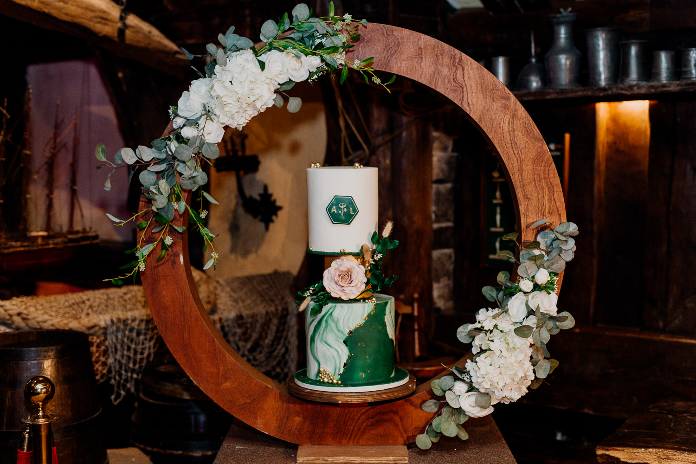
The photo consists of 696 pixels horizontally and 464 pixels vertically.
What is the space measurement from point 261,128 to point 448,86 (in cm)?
283

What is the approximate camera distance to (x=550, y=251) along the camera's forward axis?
1.57m

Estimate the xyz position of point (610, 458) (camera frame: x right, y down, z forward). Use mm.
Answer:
(831, 717, 1979)

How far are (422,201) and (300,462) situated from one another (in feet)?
6.55

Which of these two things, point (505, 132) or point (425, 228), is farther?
point (425, 228)

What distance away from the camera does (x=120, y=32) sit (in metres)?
3.09

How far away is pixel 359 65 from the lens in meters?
1.58

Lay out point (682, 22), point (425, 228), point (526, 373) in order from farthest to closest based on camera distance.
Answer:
point (425, 228)
point (682, 22)
point (526, 373)

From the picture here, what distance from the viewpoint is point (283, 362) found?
3.77 meters

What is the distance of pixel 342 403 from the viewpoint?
1702mm

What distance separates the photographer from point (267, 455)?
1.72 metres

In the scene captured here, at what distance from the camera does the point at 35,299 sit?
10.0 ft

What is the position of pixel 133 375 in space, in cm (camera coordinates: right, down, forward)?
(-106, 71, 309)

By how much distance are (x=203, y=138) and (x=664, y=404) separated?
1957 millimetres

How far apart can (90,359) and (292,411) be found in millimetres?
654

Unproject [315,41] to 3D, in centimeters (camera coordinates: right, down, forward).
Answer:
(-8, -48, 157)

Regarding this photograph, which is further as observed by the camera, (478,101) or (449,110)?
(449,110)

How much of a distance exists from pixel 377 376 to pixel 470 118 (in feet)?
2.35

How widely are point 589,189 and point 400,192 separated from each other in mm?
986

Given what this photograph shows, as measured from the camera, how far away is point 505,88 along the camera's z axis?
161 cm

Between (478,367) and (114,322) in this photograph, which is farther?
(114,322)

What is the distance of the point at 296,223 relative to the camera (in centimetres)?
420

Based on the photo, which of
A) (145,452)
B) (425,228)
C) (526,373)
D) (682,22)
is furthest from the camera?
(425,228)
